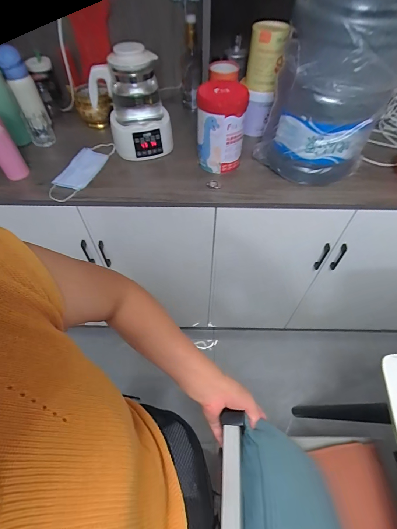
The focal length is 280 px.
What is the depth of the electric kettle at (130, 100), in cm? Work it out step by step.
Opposite edges: (118, 42), (142, 160)
Physical size ≈ 33.2 cm
Size in the image = √((142 - 118)² + (160 - 42)²) = 120 px
Depth = focal length · physical size / size in the image = 280 · 33.2 / 120 = 77.5 cm
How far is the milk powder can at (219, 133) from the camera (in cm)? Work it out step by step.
Opposite edges: (221, 80), (221, 174)
Physical size ≈ 25.6 cm
Size in the image = 174 - 80 = 94 px
Depth = focal length · physical size / size in the image = 280 · 25.6 / 94 = 76.3 cm
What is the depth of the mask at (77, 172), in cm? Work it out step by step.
Opposite edges: (107, 143), (53, 201)
Physical size ≈ 22.7 cm
Size in the image = √((107 - 53)² + (201 - 143)²) = 79 px
Depth = focal length · physical size / size in the image = 280 · 22.7 / 79 = 80.5 cm
